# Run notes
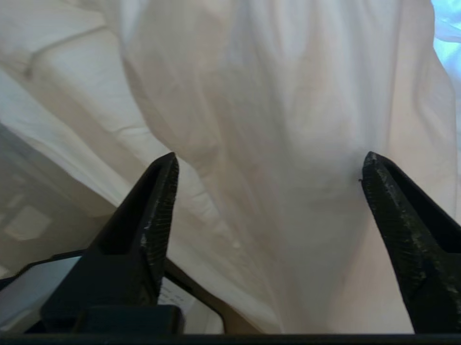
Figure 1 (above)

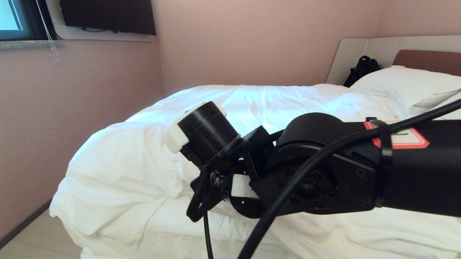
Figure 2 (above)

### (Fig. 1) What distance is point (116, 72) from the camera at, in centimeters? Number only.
32.0

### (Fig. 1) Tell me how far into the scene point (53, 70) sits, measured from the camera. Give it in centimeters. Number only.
32.2

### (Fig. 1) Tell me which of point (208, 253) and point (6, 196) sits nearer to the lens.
point (208, 253)

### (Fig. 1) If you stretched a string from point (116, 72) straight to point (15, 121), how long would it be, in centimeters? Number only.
29.8

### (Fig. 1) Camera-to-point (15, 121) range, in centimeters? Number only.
51.3

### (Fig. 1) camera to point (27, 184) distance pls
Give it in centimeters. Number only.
80.0

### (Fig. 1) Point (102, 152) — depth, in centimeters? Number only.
38.2

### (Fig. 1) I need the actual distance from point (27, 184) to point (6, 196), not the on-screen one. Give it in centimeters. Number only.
5.0

